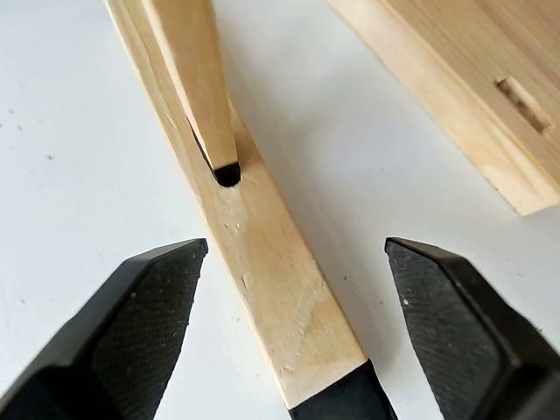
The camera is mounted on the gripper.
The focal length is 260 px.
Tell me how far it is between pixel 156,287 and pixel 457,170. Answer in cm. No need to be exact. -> That's roughly 17 cm.
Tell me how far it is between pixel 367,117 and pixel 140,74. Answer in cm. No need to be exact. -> That's roughly 12 cm.
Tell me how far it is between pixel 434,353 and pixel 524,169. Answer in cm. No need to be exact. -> That's roughly 13 cm.
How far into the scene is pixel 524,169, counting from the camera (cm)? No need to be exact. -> Its depth is about 14 cm.
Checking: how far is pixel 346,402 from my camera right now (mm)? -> Pixel 346,402 sits about 105 mm away.
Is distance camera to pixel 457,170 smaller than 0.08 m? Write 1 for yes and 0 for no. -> 0
